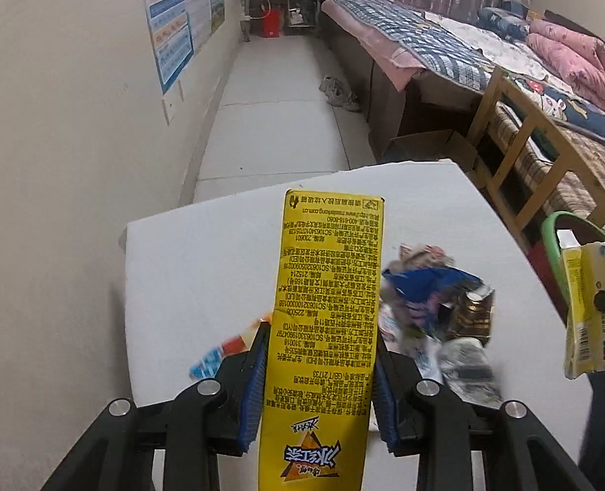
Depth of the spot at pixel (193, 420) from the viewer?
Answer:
2.4 in.
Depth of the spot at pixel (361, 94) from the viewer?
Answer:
51.2 in.
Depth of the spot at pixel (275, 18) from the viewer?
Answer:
83.1 in.
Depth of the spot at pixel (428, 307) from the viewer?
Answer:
9.1 in.
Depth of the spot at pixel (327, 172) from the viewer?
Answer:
44.3 in.
